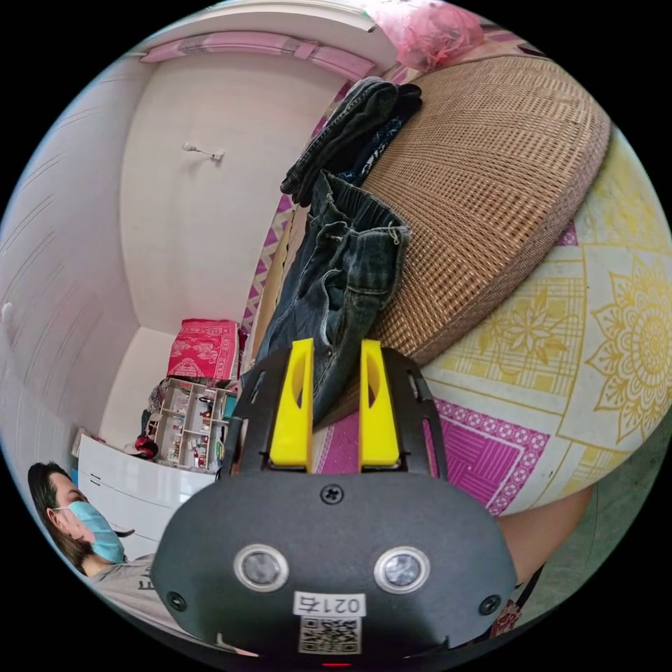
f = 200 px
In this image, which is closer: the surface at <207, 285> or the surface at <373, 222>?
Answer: The surface at <373, 222>
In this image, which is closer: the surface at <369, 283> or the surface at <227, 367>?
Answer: The surface at <369, 283>
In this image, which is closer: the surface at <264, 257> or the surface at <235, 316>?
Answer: The surface at <264, 257>
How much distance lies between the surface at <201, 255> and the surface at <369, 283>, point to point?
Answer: Around 3.22 m
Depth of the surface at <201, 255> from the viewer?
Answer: Around 2.36 m
